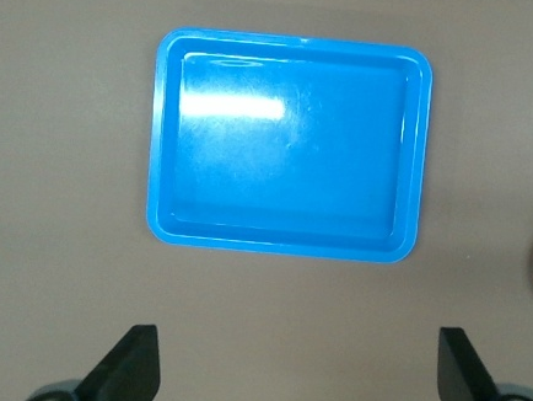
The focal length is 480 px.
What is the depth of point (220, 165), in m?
0.606
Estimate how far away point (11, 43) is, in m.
0.592
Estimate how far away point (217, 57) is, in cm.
59.7
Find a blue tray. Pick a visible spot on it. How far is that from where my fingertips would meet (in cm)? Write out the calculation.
Where the fingertips would meet: pixel (298, 354), depth ≈ 16.4 cm
Blue tray: pixel (287, 150), depth ≈ 60.6 cm
Ahead = object depth − fingertip depth = 60.6 − 16.4 = 44.2 cm
Right of the fingertips ≈ -4.1 cm
Down from the fingertips ≈ -9.2 cm
Total distance = √(ahead² + right² + down²) = √(44.2² + (-4.1)² + (-9.2)²) = 45.3 cm
